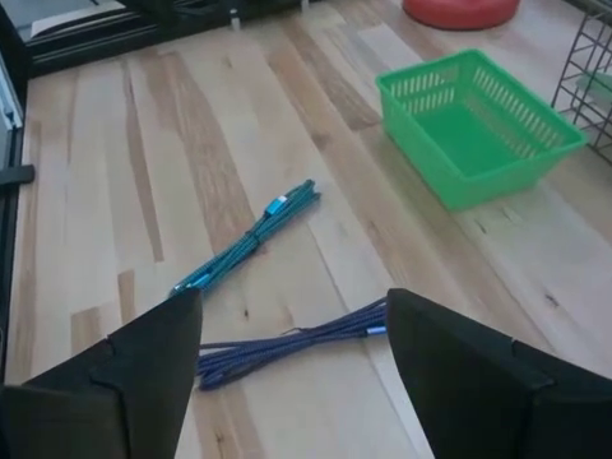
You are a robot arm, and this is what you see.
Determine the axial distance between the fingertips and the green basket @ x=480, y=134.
Estimated 32.9cm.
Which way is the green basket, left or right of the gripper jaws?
Right, judging by the image.
